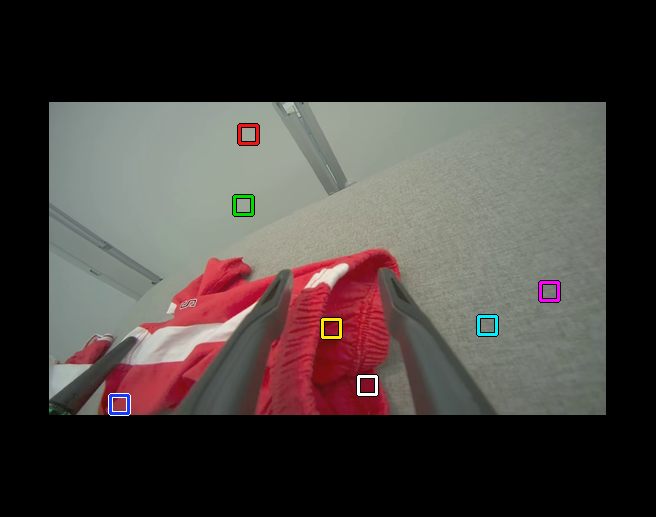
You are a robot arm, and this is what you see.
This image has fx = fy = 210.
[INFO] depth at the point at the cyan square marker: 4 in
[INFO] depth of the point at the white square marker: 5 in
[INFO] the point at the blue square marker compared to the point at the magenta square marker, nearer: the point at the magenta square marker
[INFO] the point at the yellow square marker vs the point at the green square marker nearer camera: the point at the yellow square marker
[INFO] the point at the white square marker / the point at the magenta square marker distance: 4 in
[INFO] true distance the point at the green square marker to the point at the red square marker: 9 in
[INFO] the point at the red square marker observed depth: 22 in
